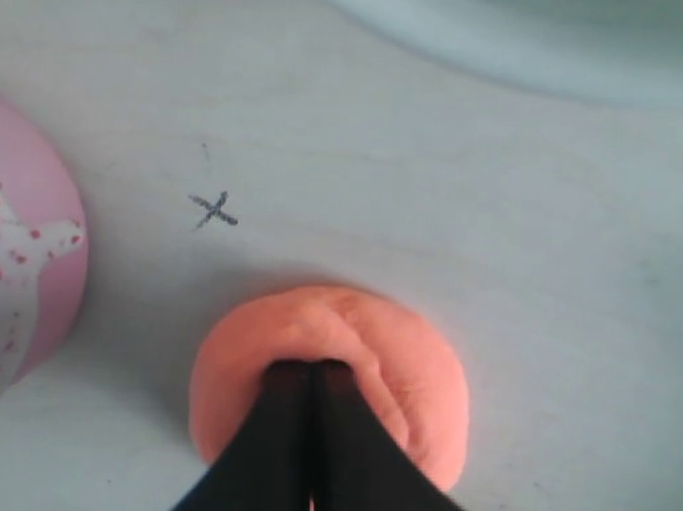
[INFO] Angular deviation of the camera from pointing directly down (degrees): 17
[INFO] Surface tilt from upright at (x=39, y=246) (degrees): 4
